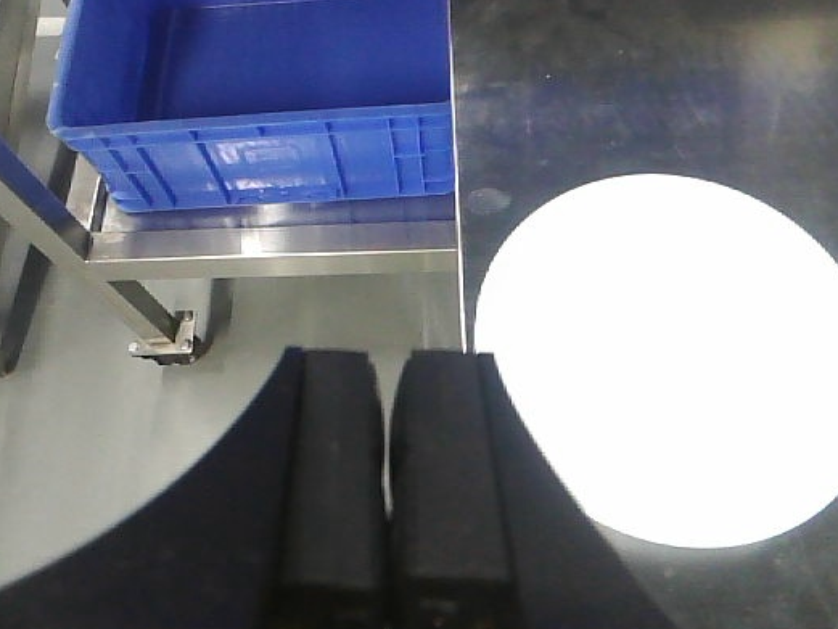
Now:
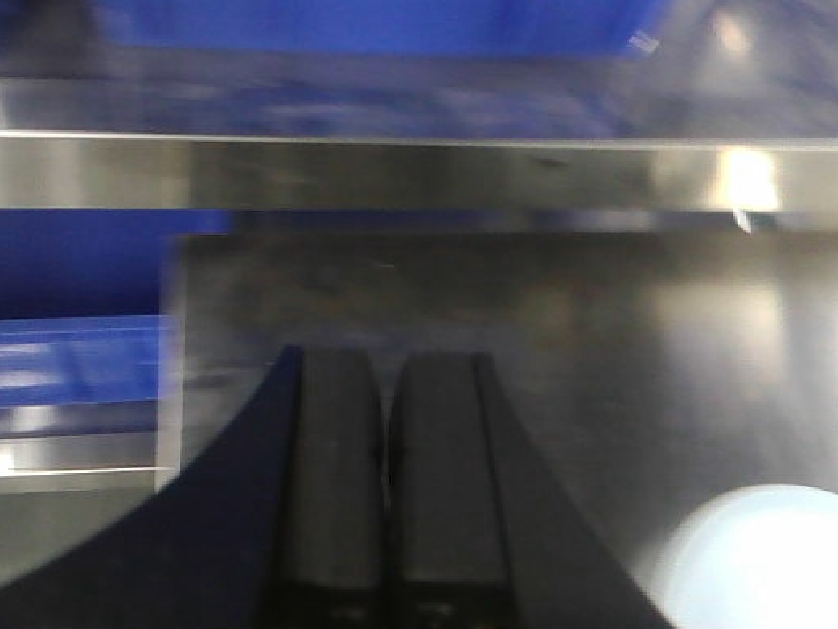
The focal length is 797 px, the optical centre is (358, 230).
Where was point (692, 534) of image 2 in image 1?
out of view
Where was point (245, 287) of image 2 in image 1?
[515, 15]
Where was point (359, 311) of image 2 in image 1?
[626, 30]
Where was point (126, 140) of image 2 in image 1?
out of view
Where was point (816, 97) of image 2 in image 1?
out of view
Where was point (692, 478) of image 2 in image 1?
out of view
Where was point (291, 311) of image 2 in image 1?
[560, 33]
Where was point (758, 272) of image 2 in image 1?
out of view
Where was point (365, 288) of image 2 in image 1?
[631, 11]
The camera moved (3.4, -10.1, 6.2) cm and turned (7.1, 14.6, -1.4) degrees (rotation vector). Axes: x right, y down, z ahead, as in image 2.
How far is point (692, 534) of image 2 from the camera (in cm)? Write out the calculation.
Same point in image 1: out of view, so can't triangulate
Estimated depth: about 41.1 cm
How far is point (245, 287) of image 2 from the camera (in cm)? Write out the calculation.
Same point in image 1: (515, 15)
Lens distortion: small
With the camera's turn undone = (515, 15) rotated by (-7.1, -14.6, 1.4) degrees = (312, 123)
Shift in y = 123 - 287 = -164 px
Pixels from centre = 123 - 230 = -107 px
Depth = (focal length * move down - pixels from centre * move ahead) / shift = (797 * (-10.1) - (-107) * 6.2) / (-164) = (-8049.7 - (-663.4)) / (-164) = -7386.3 / (-164) = 45.0 cm
